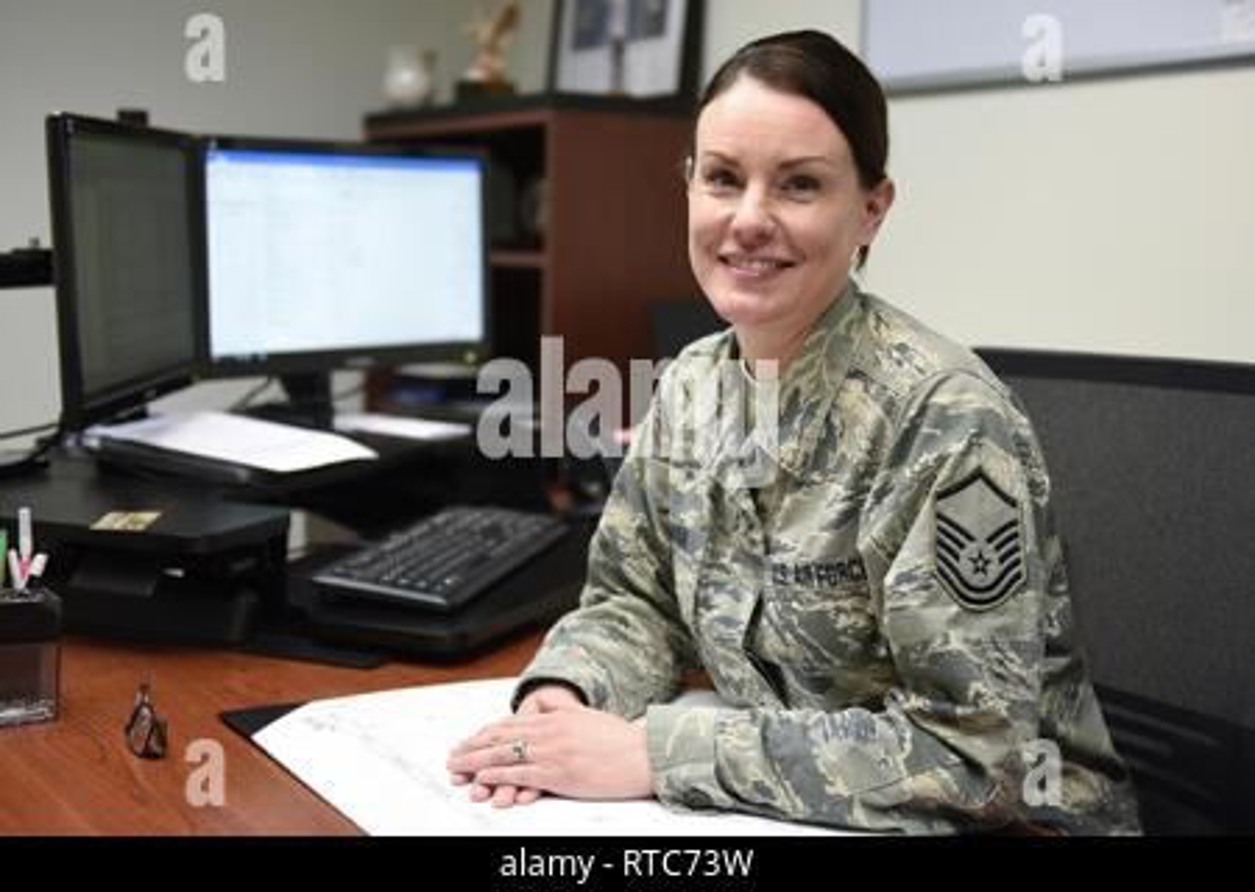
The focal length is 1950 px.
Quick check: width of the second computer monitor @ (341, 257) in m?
0.41
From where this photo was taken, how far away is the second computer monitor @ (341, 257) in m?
2.86
